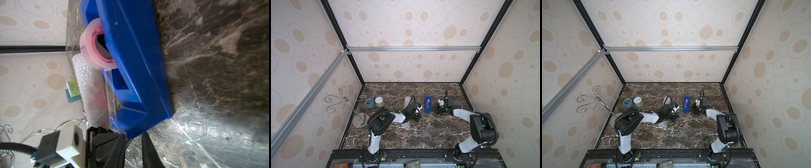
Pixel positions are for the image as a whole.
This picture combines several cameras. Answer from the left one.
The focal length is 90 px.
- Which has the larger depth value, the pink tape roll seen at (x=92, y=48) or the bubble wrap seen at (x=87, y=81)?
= bubble wrap
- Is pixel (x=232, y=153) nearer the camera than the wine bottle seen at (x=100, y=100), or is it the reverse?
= pixel (x=232, y=153)
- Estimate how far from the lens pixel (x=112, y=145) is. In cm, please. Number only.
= 17.9
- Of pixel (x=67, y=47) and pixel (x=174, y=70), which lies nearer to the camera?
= pixel (x=174, y=70)
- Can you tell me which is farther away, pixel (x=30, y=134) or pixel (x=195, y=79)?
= pixel (x=30, y=134)
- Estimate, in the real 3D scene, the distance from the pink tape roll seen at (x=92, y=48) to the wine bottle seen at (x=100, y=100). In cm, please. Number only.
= 18.7
